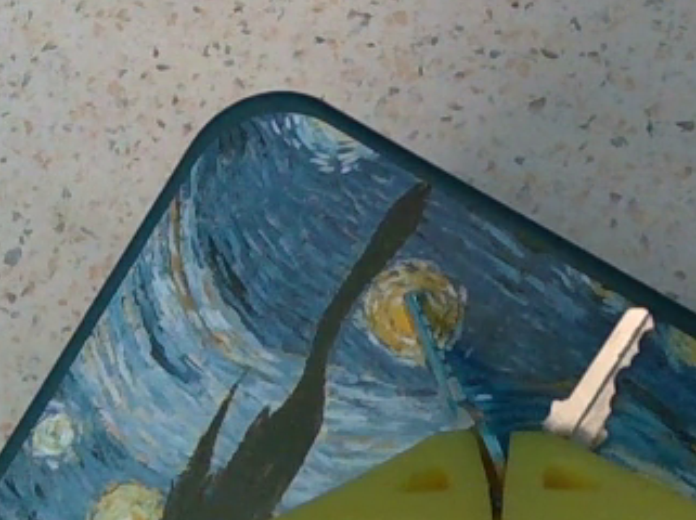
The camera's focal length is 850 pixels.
1. Is the distance from the camera to the spot at pixel (x=230, y=393) greater than the distance to the spot at pixel (x=1, y=120)? (yes/no)
no
2. Please determine how far apart the spot at pixel (x=426, y=96) and the tin near (x=291, y=267) are. Measure in inches. Just the number.
3.4
3. Depth estimate for the small thin silvery metal key near (x=599, y=384), please. Measure in inches. Just the number.
4.0
4. Which is closer to where the photo was taken from, the spot at pixel (x=426, y=96) or the spot at pixel (x=55, y=482)?
spot at pixel (x=55, y=482)
5. Depth of the tin near (x=291, y=267) from the viewer in inches? Just the number.
4.6
6. Next, the distance between the spot at pixel (x=298, y=497) and the small thin silvery metal key near (x=599, y=384). Measure in inches. Just the number.
1.6
